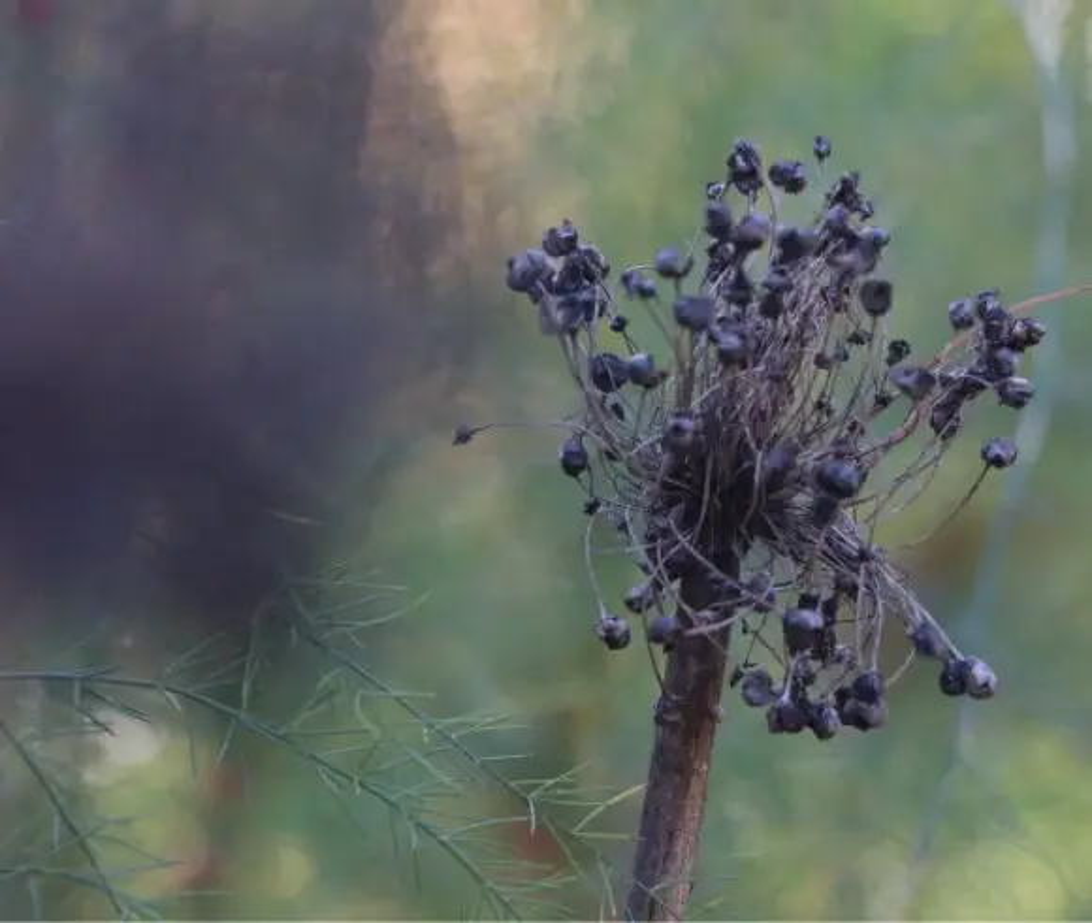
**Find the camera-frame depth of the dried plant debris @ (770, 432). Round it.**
24 cm.

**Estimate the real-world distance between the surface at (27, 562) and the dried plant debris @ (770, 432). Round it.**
15 cm.

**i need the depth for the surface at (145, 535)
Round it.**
31 cm.

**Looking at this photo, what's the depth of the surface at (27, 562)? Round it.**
31 cm.

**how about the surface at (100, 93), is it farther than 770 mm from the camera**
No.

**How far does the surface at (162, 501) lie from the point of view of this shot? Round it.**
31 cm.

